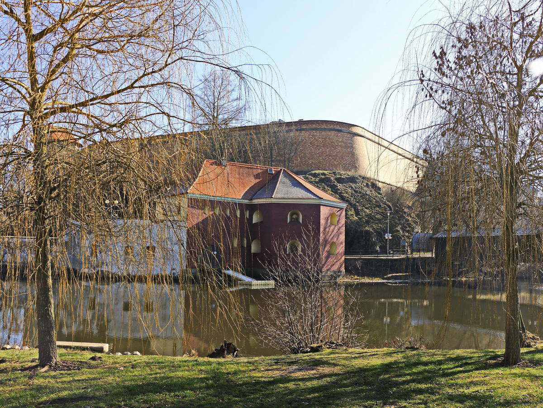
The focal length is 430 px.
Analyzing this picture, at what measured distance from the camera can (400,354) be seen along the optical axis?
652cm

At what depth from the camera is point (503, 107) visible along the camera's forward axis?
3428 mm

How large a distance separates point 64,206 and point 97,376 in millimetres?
2245

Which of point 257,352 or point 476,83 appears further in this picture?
point 257,352

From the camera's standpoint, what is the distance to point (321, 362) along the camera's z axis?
5.75m

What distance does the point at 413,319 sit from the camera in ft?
45.6

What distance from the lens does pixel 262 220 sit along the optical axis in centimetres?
2430

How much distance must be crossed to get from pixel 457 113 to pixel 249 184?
72.7 ft

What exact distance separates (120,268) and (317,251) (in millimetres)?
18038

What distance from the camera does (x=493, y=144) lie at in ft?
10.8

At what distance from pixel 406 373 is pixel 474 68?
11.8 ft

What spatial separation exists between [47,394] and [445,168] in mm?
4220

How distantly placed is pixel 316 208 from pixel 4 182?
69.5ft

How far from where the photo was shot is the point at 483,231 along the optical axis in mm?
3814

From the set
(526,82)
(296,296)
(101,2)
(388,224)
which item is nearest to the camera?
(101,2)

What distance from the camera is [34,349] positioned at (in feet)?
21.9

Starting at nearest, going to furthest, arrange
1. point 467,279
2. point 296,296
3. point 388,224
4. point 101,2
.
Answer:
point 101,2
point 467,279
point 296,296
point 388,224

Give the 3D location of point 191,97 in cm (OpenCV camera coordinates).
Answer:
(-66, -87, 351)

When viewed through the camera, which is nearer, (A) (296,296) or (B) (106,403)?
(B) (106,403)

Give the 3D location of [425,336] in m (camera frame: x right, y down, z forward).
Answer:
(4.05, 3.49, 11.20)

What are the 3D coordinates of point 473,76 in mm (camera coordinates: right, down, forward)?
(1694, -1071, 3574)

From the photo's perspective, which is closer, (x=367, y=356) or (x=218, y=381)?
(x=218, y=381)

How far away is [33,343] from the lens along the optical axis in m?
8.59
